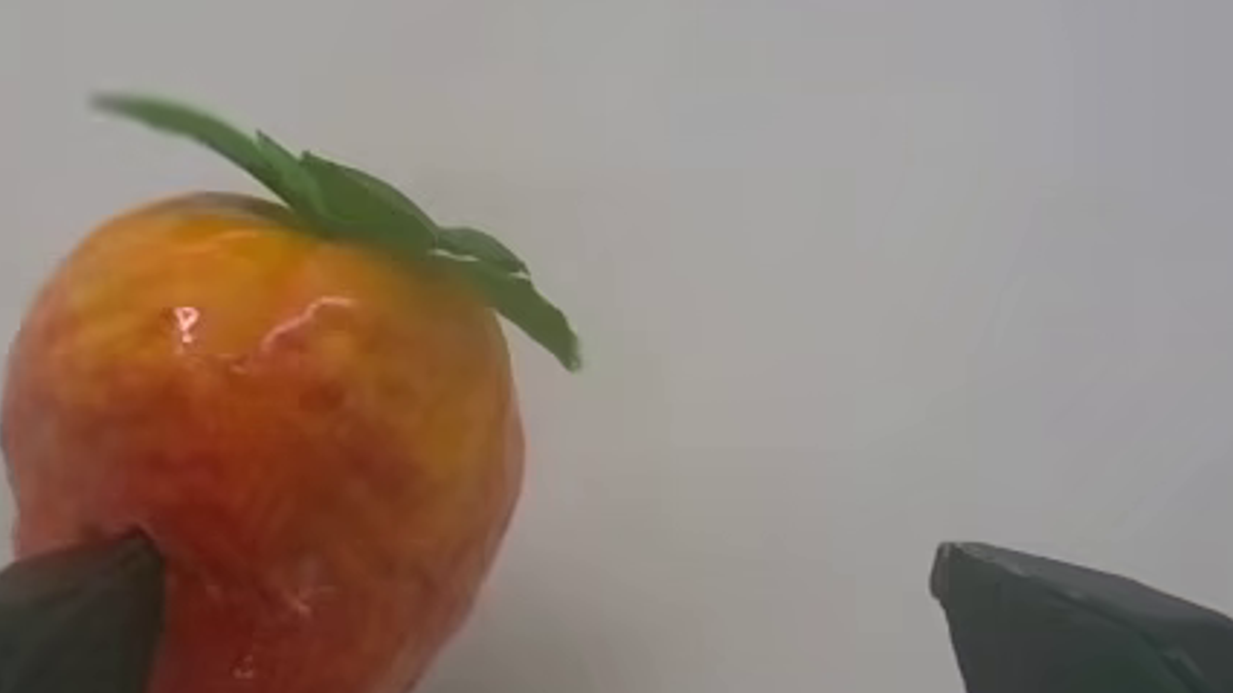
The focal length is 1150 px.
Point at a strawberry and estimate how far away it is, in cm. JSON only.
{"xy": [262, 384], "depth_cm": 10.2}
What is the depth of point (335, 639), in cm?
10.9
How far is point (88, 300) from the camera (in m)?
0.108
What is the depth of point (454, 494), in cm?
11.5
